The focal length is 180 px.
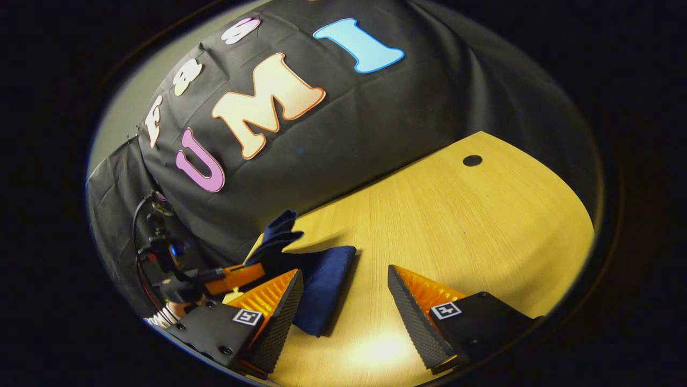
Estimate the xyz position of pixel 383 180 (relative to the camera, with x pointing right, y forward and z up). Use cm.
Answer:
(12.5, 53.2, 6.0)

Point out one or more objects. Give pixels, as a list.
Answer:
- folded jeans (322, 290)

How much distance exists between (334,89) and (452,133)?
377 mm

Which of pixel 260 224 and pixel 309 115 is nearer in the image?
pixel 309 115

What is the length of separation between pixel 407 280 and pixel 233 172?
660mm

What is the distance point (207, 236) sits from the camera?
0.796 metres

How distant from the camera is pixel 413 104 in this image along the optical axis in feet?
1.234

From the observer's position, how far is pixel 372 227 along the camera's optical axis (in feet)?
1.301

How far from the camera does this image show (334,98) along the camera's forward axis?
1.271 feet

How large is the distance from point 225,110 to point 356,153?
48.4 cm

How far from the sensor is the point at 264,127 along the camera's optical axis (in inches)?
17.52

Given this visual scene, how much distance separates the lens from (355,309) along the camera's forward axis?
0.235 metres

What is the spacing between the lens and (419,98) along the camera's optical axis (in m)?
0.365

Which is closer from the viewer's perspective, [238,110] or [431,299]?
[431,299]

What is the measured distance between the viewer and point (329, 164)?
50.9cm

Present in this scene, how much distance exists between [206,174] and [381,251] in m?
0.739

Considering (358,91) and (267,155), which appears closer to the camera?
(358,91)

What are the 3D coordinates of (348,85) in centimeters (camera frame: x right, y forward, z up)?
(1.2, 36.3, 33.3)
